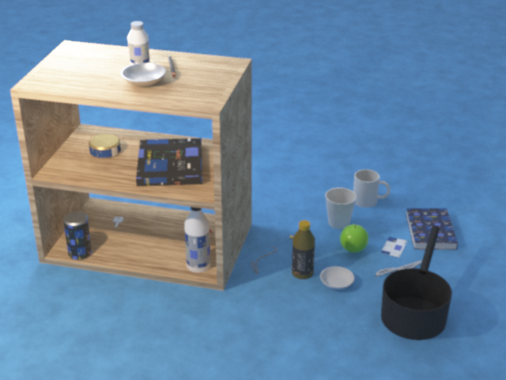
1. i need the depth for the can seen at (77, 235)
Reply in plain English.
The depth at the can seen at (77, 235) is 229 cm.
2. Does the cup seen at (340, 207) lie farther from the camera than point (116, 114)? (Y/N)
N
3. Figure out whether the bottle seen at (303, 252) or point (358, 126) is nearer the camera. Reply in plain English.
When point (358, 126) and the bottle seen at (303, 252) are compared by distance to the camera, the closer is the bottle seen at (303, 252).
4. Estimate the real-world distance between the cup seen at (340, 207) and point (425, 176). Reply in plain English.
Taking depth into account, the cup seen at (340, 207) and point (425, 176) are 45 cm apart.
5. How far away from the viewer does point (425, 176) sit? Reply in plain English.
Point (425, 176) sits 275 cm from the camera.
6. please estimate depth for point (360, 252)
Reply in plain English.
Measured from the camera, point (360, 252) is 240 cm away.
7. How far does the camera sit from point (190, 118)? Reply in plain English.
The distance between the lens and point (190, 118) is 309 cm.
